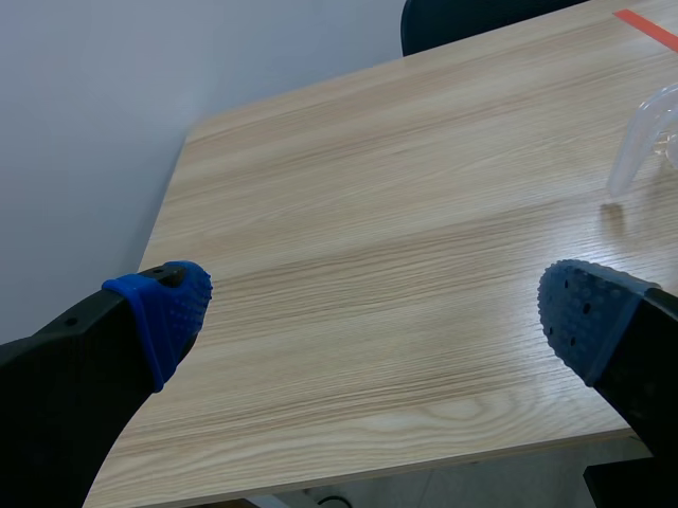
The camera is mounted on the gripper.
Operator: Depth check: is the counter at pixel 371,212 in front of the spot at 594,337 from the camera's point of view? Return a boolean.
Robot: false
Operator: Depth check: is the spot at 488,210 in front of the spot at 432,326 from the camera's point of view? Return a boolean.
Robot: false
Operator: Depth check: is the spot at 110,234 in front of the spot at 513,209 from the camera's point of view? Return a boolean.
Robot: false
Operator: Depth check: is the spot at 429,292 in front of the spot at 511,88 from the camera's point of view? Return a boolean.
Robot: true
